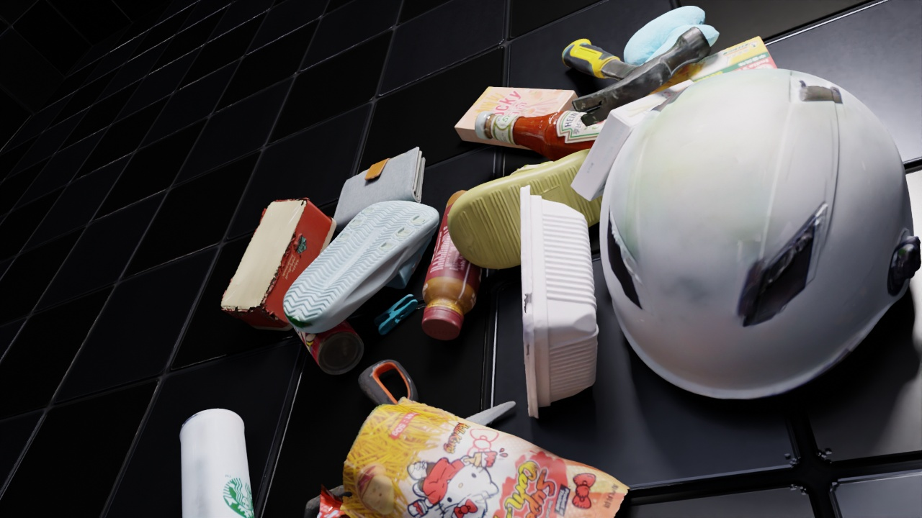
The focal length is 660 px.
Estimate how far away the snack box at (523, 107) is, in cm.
86.8
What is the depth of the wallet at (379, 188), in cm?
91.1
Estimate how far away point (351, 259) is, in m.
0.727
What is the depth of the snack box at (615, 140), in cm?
62.4
